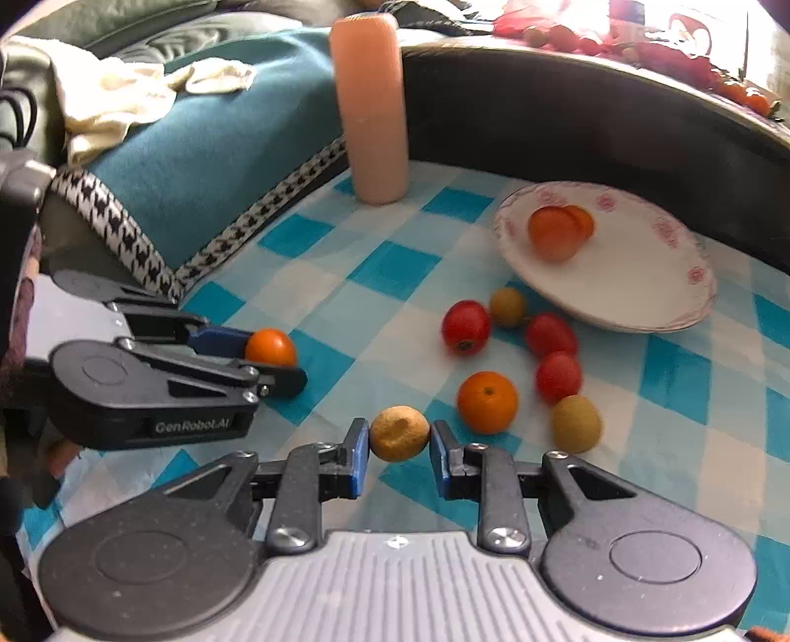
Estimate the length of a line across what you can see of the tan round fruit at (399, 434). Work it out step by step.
Physical size ≈ 2.2 cm
Opposite edges: (399, 405), (399, 461)
Apparent size = 461 − 405 = 56 px
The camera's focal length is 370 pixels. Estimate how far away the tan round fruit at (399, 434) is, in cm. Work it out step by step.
Distance = focal length × physical size / apparent size = 370 × 2.2 / 56 = 14.5 cm
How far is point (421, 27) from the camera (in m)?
0.52
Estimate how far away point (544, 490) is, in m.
0.09
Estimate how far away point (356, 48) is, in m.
0.23
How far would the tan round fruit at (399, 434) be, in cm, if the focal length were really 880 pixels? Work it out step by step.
Distance = focal length × physical size / apparent size = 880 × 2.2 / 56 = 34.6 cm
